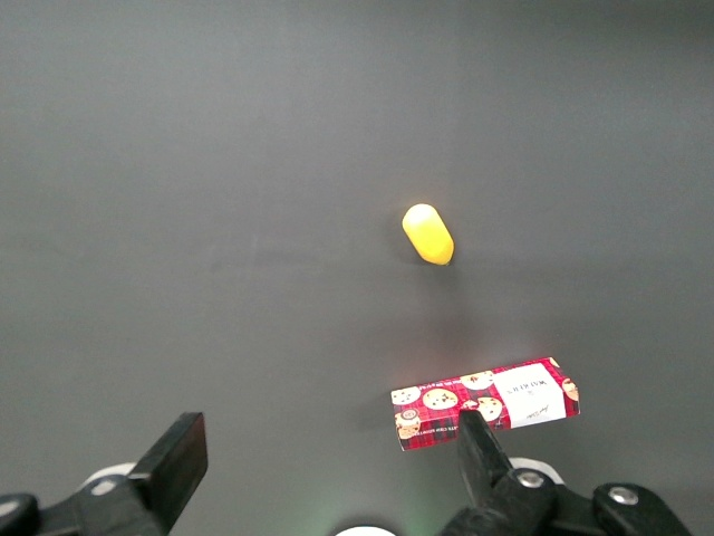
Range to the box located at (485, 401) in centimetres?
57.8 cm
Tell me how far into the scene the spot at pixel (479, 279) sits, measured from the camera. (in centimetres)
59.9 cm
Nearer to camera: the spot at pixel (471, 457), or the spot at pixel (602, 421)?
the spot at pixel (471, 457)
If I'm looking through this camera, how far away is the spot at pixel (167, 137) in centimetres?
55.4 cm
